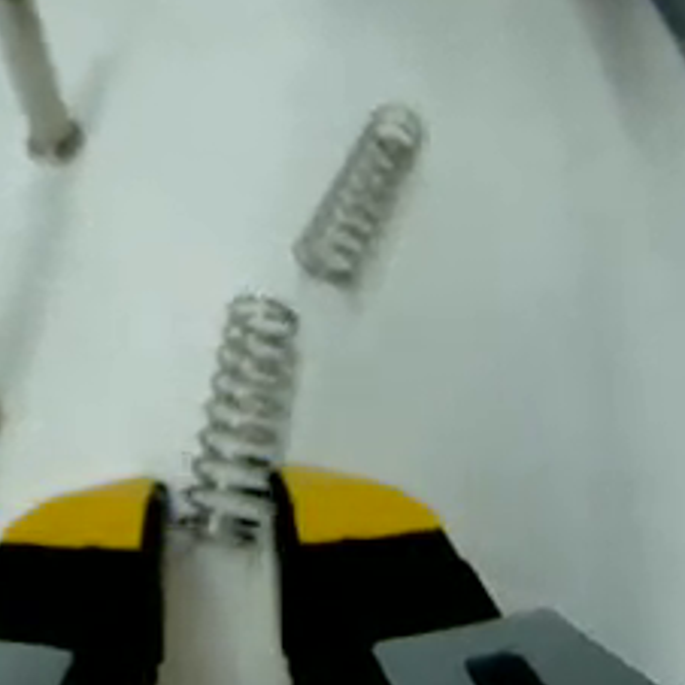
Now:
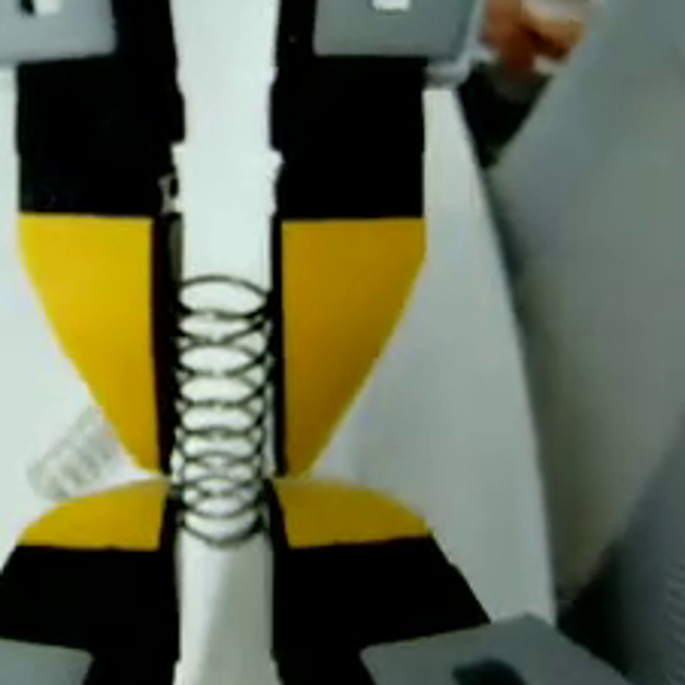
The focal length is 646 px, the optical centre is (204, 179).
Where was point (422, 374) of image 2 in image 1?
[648, 134]
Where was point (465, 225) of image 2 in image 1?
[632, 1]
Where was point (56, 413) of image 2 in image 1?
[291, 177]
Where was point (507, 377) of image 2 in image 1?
out of view
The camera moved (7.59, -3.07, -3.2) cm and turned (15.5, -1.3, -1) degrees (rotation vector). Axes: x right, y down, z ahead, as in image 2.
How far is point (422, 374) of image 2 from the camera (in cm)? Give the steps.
Same point in image 1: (648, 134)
Lens distortion: too large to triangulate
Depth ≈ 20.1 cm
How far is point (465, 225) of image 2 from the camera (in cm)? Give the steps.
Same point in image 1: (632, 1)
Lens distortion: too large to triangulate
Depth ≈ 26.4 cm
